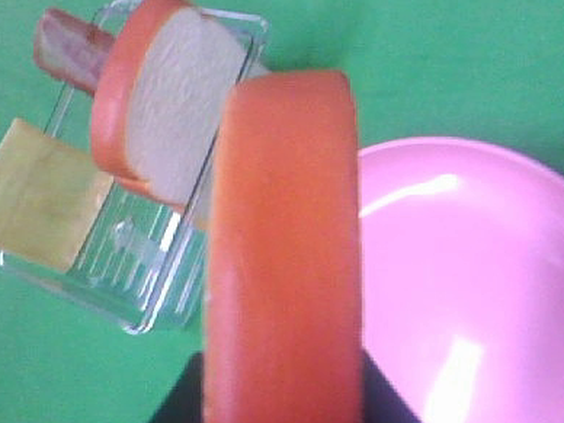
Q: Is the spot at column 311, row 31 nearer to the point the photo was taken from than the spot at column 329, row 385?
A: No
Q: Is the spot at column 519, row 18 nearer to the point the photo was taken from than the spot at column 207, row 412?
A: No
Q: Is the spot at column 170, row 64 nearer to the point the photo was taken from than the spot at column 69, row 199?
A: Yes
